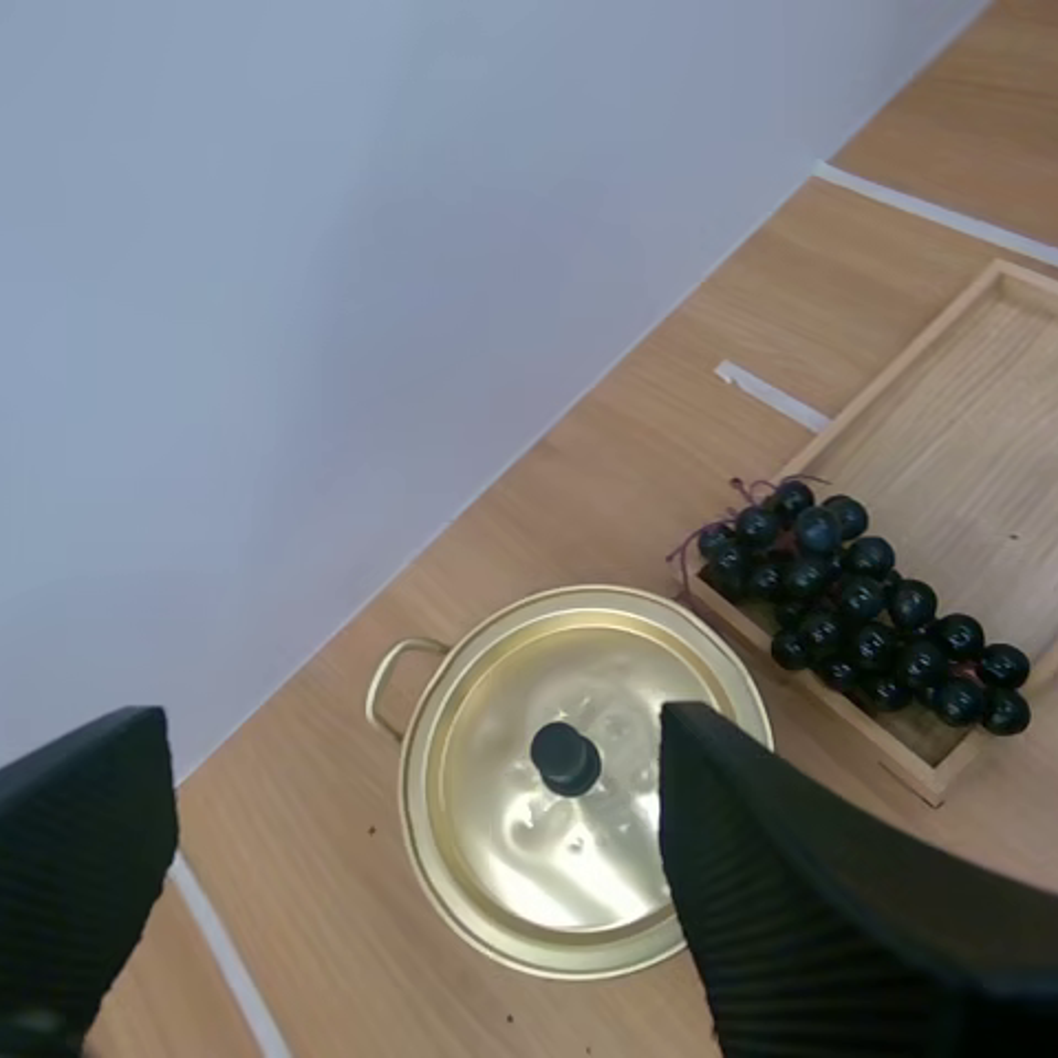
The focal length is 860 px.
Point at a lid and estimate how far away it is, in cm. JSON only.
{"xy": [530, 805], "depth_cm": 37.4}
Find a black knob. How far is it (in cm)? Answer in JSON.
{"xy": [565, 754], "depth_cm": 35.4}
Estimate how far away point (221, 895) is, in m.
0.49
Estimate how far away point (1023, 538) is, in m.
0.42
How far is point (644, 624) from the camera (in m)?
0.40
